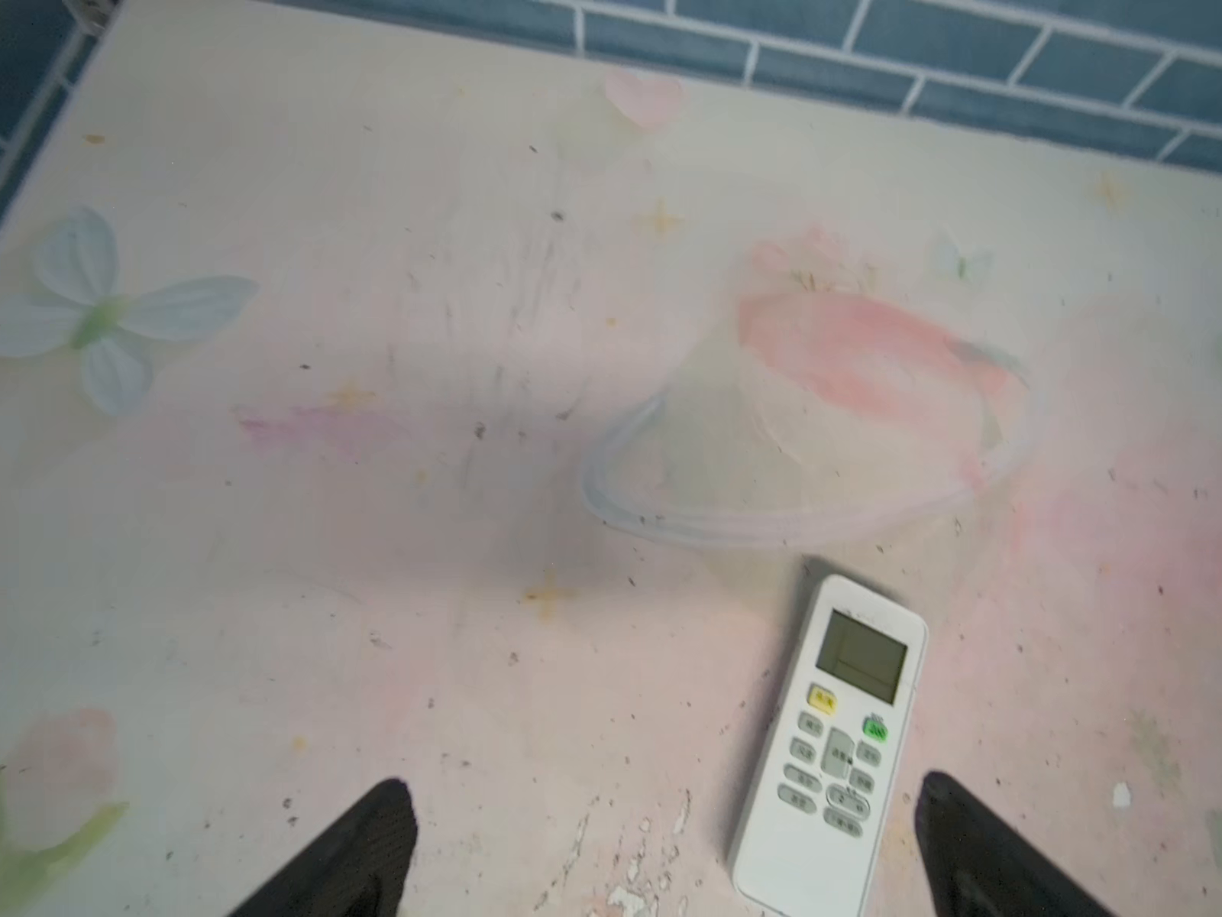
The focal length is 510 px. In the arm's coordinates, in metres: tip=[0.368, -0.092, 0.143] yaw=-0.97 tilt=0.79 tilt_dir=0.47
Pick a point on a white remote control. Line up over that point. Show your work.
White remote control: at (830, 746)
Going straight down, the gripper lands at: (610, 731)
Gap right in the picture ≈ 0.095 m
Gap up in the picture ≈ -0.007 m
Picture right, in the arm's axes = (cos(yaw), sin(yaw)) = (cos(-0.97), sin(-0.97)) = (0.565, -0.825)
Picture up, in the arm's axes = (-sin(yaw), cos(yaw)) = (0.825, 0.565)
Move = gap right × picture right + gap up × picture up = 0.095 × (0.565, -0.825) + (-0.007) × (0.825, 0.565) = (0.048, -0.082) m
New position = tip + move = (0.368, -0.092) + (0.048, -0.082) = (0.416, -0.174) m
Distance to move = √(0.048² + (-0.082)²) = 0.095 m
Lined up before moving (within 0.02 m)? 0.095 ≥ 0.02, so no
